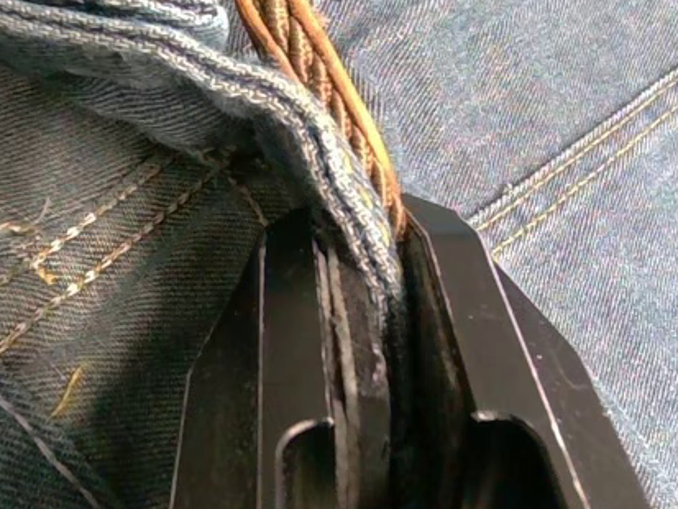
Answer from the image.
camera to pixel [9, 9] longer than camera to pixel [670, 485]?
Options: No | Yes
No
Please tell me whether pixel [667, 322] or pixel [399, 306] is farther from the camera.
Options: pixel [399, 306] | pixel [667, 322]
pixel [667, 322]
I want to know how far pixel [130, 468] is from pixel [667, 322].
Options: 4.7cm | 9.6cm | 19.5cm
9.6cm
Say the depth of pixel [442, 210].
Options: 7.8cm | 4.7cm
7.8cm
